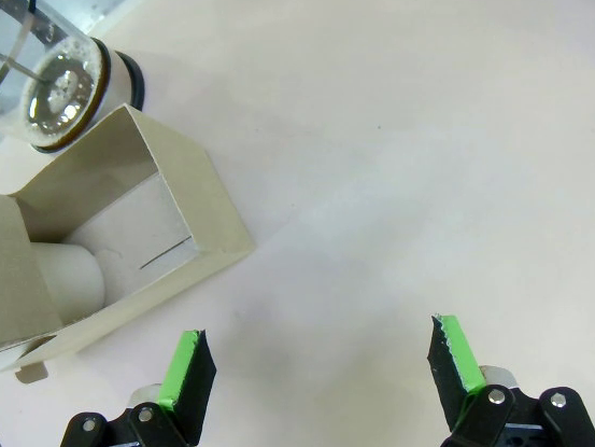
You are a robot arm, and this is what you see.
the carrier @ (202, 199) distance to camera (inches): 8
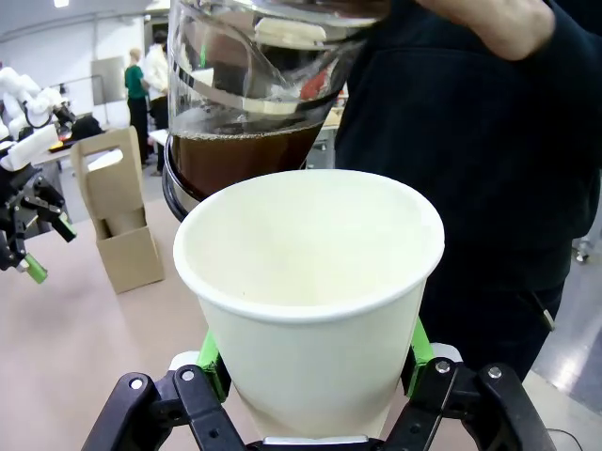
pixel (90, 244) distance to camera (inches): 24
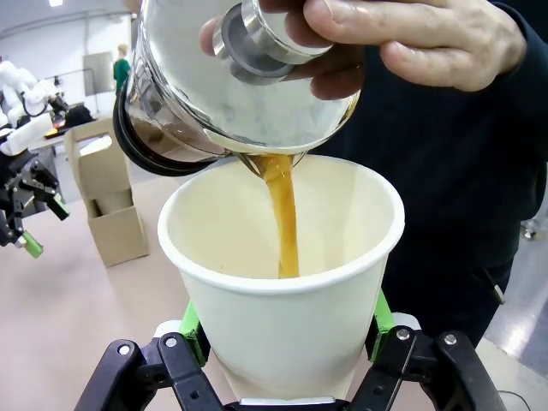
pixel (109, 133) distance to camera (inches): 19
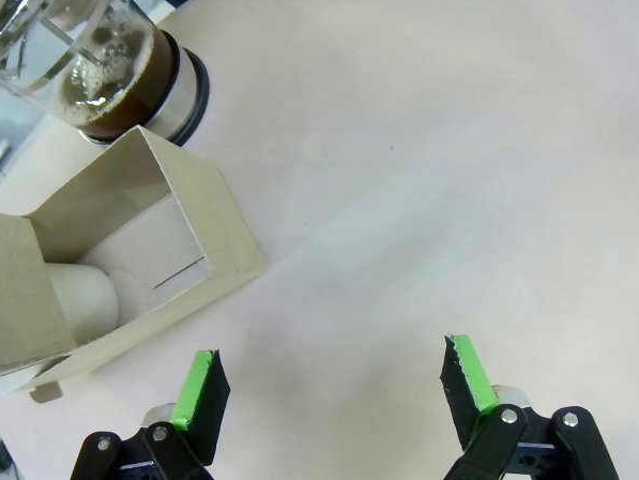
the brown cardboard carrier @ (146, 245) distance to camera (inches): 11
